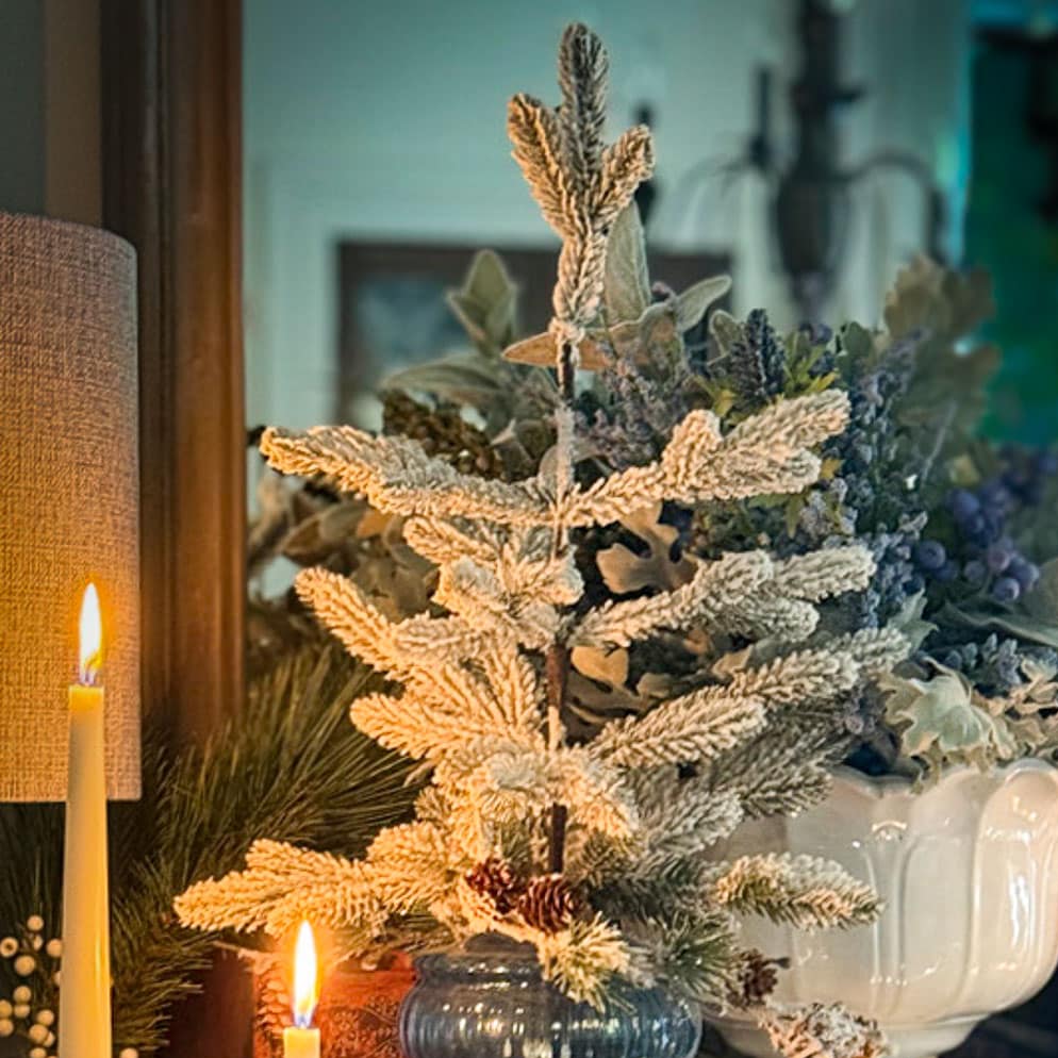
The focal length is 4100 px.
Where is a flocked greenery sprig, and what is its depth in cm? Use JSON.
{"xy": [569, 625], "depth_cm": 187.8}
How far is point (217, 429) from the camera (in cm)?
215.6
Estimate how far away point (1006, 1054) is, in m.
2.409
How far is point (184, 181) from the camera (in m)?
2.135
